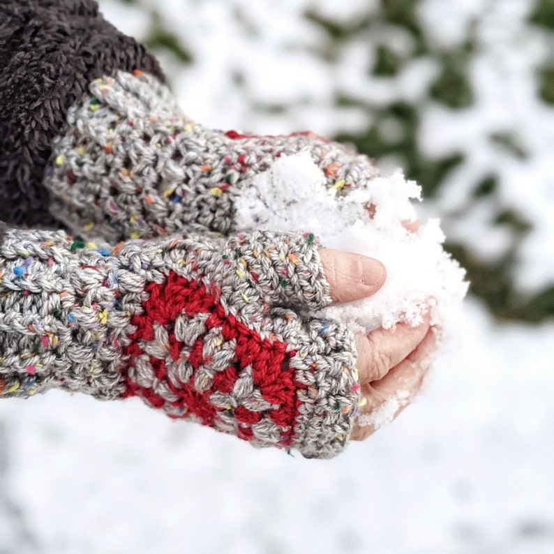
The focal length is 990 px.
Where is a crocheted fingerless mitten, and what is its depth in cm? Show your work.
Pixel: (165, 163)
Opposite edges: (51, 163), (375, 169)
Apparent size = sqrt((375 - 51)**2 + (169 - 163)**2) = 324 px
Actual size ~ 16.7 cm
Distance from the camera = focal length * actual size / apparent size = 990 * 16.7 / 324 = 51.0 cm
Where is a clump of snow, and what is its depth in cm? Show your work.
Pixel: (364, 236)
Opposite edges: (259, 174), (458, 303)
Apparent size = sqrt((458 - 259)**2 + (303 - 174)**2) = 237 px
Actual size ~ 11.9 cm
Distance from the camera = focal length * actual size / apparent size = 990 * 11.9 / 237 = 49.7 cm
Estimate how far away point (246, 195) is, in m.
0.499
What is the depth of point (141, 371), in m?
0.488
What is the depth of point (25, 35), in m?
0.518
